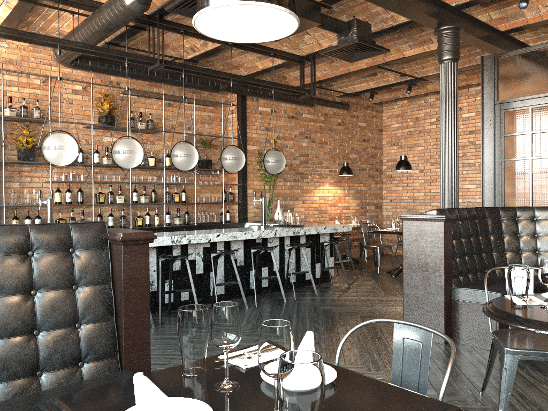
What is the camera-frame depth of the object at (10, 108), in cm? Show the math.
Opposite edges: (10, 96), (9, 116)
Actual size across the view ≈ 26.8 cm
Apparent size = √((10 − 9)² + (116 − 96)²) = 20 px
Focal length ≈ 470 px
Distance = focal length × actual size ÷ apparent size = 470 × 26.8 ÷ 20 = 629.8 cm
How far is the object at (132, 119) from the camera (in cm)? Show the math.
Opposite edges: (131, 110), (131, 128)
Actual size across the view ≈ 26.7 cm
Apparent size = 128 − 110 = 18 px
Distance = focal length × actual size ÷ apparent size = 470 × 26.7 ÷ 18 = 697.2 cm
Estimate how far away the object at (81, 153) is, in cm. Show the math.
Opposite edges: (80, 144), (80, 163)
Actual size across the view ≈ 27.5 cm
Apparent size = 163 − 144 = 19 px
Distance = focal length × actual size ÷ apparent size = 470 × 27.5 ÷ 19 = 680.3 cm
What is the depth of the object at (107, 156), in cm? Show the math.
Opposite edges: (107, 146), (107, 165)
Actual size across the view ≈ 27.3 cm
Apparent size = 165 − 146 = 19 px
Distance = focal length × actual size ÷ apparent size = 470 × 27.3 ÷ 19 = 675.3 cm
